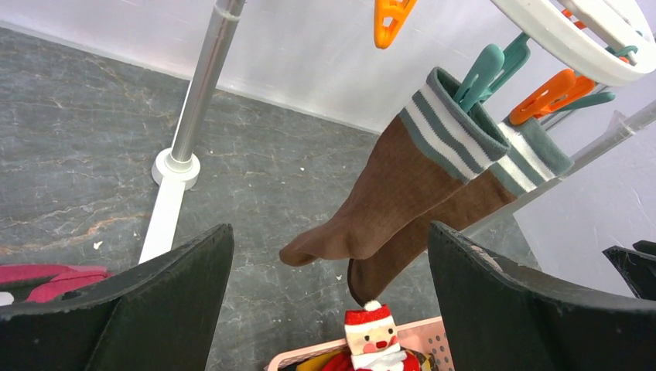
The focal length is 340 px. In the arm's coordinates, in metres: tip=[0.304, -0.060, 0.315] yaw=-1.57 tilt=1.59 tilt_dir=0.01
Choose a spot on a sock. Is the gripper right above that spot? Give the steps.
Sock: pixel (438, 146)
Spot straight below the gripper: (196, 370)
Offset right in the image ≈ 0.089 m
Offset up in the image ≈ 0.099 m
Image right, in the arm's axes = (cos(yaw), sin(yaw)) = (cos(-1.57), sin(-1.57)) = (0.001, -1.000)
Image up, in the arm's axes = (-sin(yaw), cos(yaw)) = (1.000, 0.001)
Move = offset right × image right + offset up × image up = 0.089 × (0.001, -1.000) + 0.099 × (1.000, 0.001) = (0.099, -0.089) m
Target = tip + move = (0.304, -0.060) + (0.099, -0.089) = (0.403, -0.149) m
Distance to move = √(0.099² + (-0.089)²) = 0.133 m
Lined up (within 0.02 m)? 0.133 ≥ 0.02, so no
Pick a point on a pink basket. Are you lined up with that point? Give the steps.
Pink basket: pixel (425, 338)
Spot straight below the gripper: (196, 370)
Offset right in the image ≈ 0.319 m
Offset up in the image ≈ 0.073 m
Image right, in the arm's axes = (cos(yaw), sin(yaw)) = (cos(-1.57), sin(-1.57)) = (0.001, -1.000)
Image up, in the arm's axes = (-sin(yaw), cos(yaw)) = (1.000, 0.001)
Move = offset right × image right + offset up × image up = 0.319 × (0.001, -1.000) + 0.073 × (1.000, 0.001) = (0.073, -0.319) m
Target = tip + move = (0.304, -0.060) + (0.073, -0.319) = (0.377, -0.379) m
Distance to move = √(0.073² + (-0.319)²) = 0.327 m
Lined up (within 0.02 m)? 0.327 ≥ 0.02, so no
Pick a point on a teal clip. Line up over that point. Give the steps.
Teal clip: pixel (486, 69)
Spot straight below the gripper: (196, 370)
Offset right in the image ≈ 0.075 m
Offset up in the image ≈ 0.102 m
Image right, in the arm's axes = (cos(yaw), sin(yaw)) = (cos(-1.57), sin(-1.57)) = (0.001, -1.000)
Image up, in the arm's axes = (-sin(yaw), cos(yaw)) = (1.000, 0.001)
Move = offset right × image right + offset up × image up = 0.075 × (0.001, -1.000) + 0.102 × (1.000, 0.001) = (0.102, -0.075) m
Target = tip + move = (0.304, -0.060) + (0.102, -0.075) = (0.406, -0.135) m
Distance to move = √(0.102² + (-0.075)²) = 0.127 m
Lined up to begin with (within 0.02 m)? 0.127 ≥ 0.02, so no
